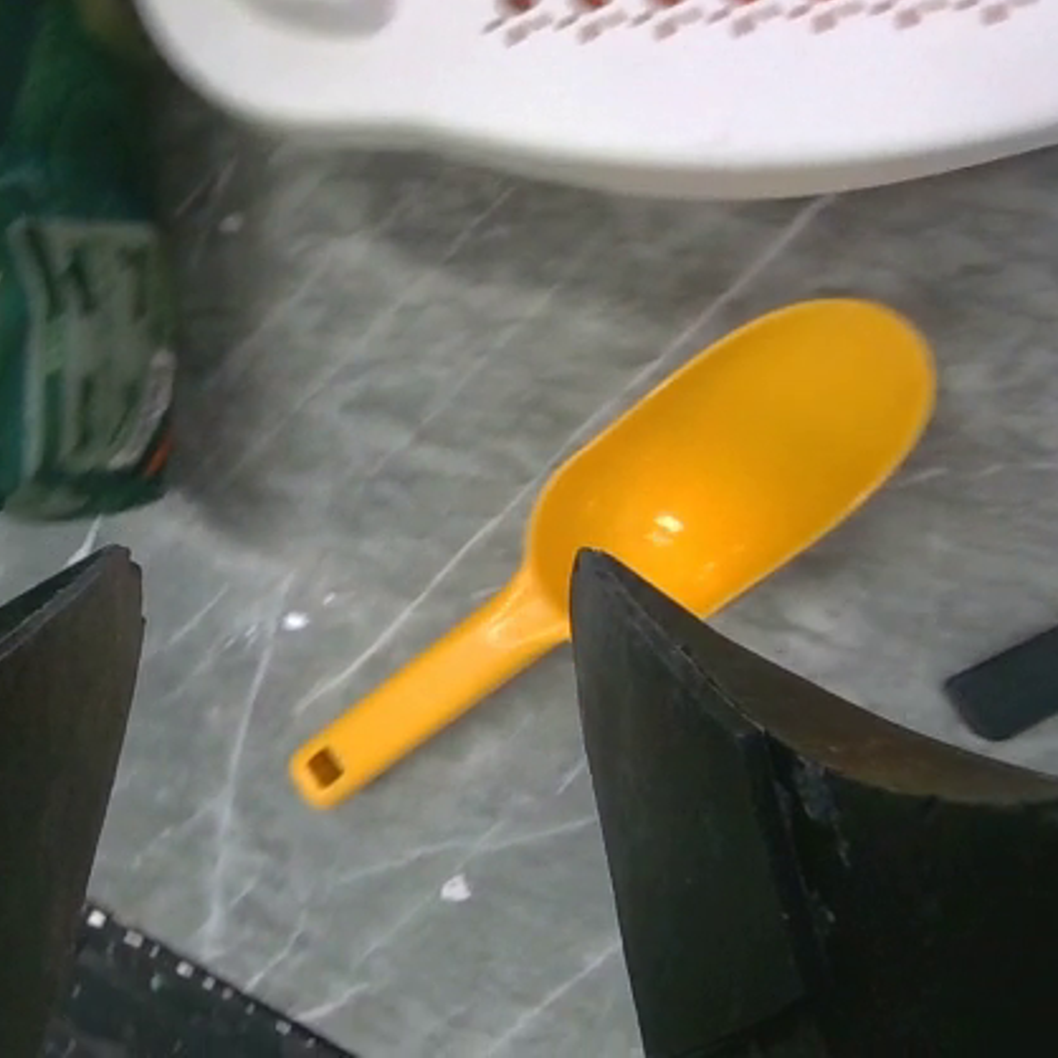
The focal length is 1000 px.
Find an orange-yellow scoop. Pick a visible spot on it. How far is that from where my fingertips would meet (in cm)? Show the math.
Where the fingertips would meet: pixel (352, 569), depth ≈ 14.9 cm
Orange-yellow scoop: pixel (770, 436), depth ≈ 27.3 cm
Ahead = object depth - fingertip depth = 27.3 - 14.9 = 12.4 cm
Right of the fingertips ≈ 11.1 cm
Down from the fingertips ≈ -2.1 cm
Total distance = √(ahead² + right² + down²) = √(12.4² + 11.1² + (-2.1)²) = 16.8 cm
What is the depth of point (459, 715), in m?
0.307
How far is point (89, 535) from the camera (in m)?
0.369
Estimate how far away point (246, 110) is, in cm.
23.6
